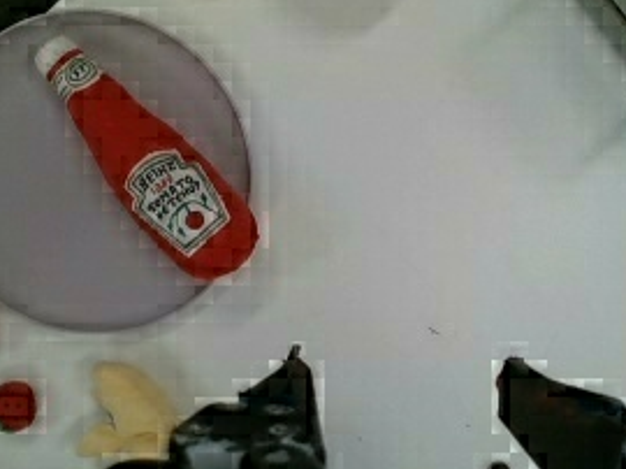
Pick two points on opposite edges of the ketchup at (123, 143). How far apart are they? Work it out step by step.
True span ≈ 22.3 cm
Edges: (38, 58), (241, 262)
Span in pixels = √((241 − 38)² + (262 − 58)²) = 288 px
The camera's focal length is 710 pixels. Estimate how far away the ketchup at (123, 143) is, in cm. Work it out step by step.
Depth = focal length × true span ÷ span in pixels = 710 × 22.3 ÷ 288 = 55.0 cm
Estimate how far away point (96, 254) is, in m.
0.56
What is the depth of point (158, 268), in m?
0.56
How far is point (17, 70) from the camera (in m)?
0.55
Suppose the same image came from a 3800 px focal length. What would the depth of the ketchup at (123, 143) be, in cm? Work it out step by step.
Depth = focal length × true span ÷ span in pixels = 3800 × 22.3 ÷ 288 = 294.2 cm
